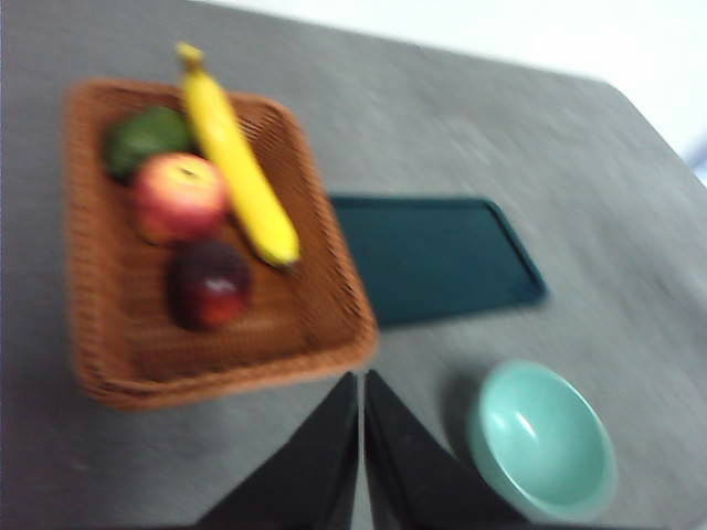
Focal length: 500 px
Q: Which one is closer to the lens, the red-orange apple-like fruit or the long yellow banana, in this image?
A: the red-orange apple-like fruit
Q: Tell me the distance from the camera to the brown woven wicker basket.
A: 40.2 cm
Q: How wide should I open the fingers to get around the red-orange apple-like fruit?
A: 6.9 cm
